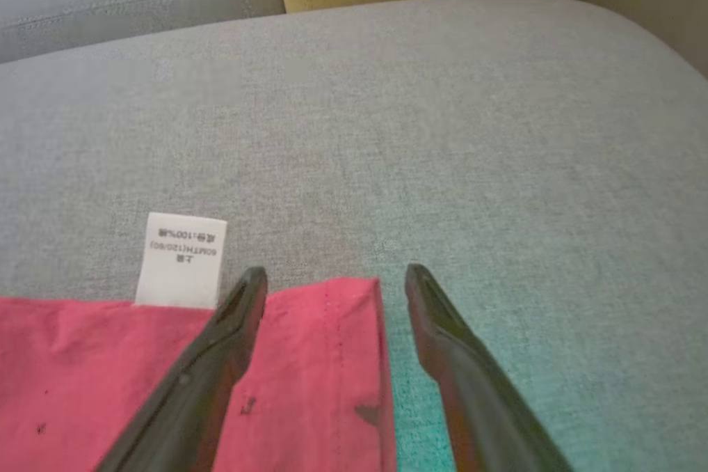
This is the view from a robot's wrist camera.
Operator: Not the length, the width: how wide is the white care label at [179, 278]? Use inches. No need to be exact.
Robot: Approximately 1in.
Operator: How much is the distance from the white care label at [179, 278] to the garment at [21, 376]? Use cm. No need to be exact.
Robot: Approximately 7cm.
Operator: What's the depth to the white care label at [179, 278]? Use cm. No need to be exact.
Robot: Approximately 12cm.
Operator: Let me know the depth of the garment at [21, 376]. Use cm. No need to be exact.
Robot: Approximately 12cm.
